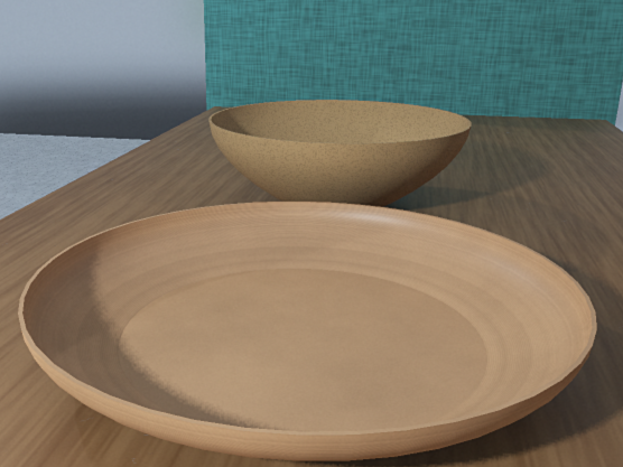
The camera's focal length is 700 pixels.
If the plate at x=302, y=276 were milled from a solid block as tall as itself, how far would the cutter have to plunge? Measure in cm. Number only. 2.9
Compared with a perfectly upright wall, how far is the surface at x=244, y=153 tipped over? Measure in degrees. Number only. 25
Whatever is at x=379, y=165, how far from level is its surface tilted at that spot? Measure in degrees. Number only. 65
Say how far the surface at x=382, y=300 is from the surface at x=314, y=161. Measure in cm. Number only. 11.9
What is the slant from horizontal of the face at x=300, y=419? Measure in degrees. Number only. 0
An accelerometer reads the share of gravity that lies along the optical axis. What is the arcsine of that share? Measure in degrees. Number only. 19
